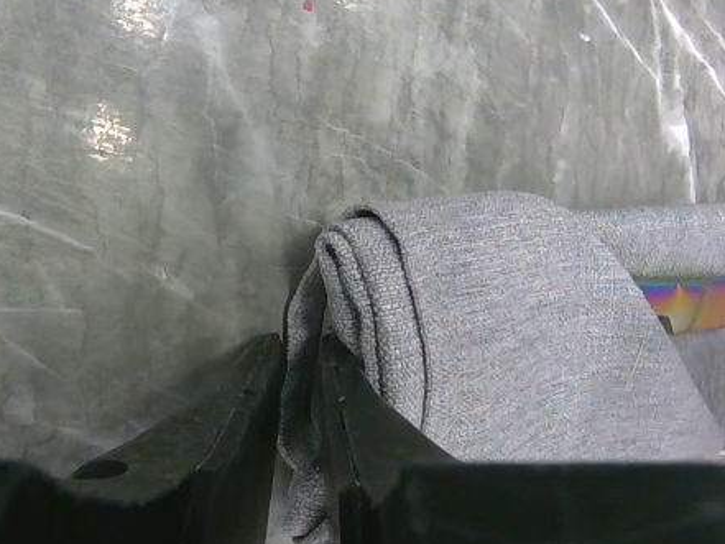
Where along the depth axis is the point at (x=697, y=495), counting from the camera (millimetres)?
34mm

depth from camera for the grey napkin @ (x=521, y=324)
(Unit: millimetres)
164mm

Distance of the point at (x=599, y=332) from the lens (millimetres)?
184mm

What's nearer the camera in this picture, the point at (x=521, y=194) or the point at (x=81, y=291)?
the point at (x=81, y=291)

At what distance from the camera does the point at (x=436, y=352) appear (millimetres)?
143mm

From this vantage point, how far off is the point at (x=301, y=461) (millimetres)?
149mm

At what distance from the camera does the point at (x=413, y=50) appear (millimetres)?
161mm

Compute the norm of the vector from the point at (x=521, y=194) to the grey napkin @ (x=521, y=324). (Unit: millimetres)
36mm

